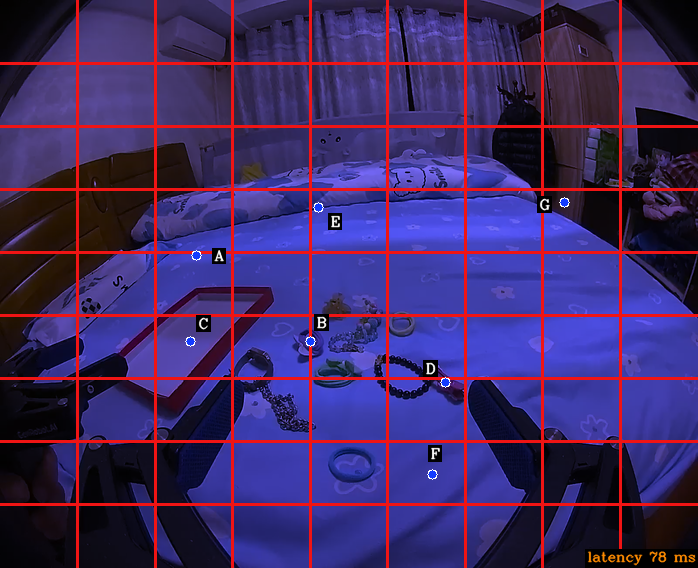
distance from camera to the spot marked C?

39.8 cm from the camera.

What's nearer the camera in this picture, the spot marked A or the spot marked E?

The spot marked A is closer.

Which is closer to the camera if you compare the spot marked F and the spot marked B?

Pretty sure it's the spot marked F.

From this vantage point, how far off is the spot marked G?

Roughly 156.3 cm from the viewpoint.

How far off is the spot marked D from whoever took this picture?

Looks like 26.0 cm.

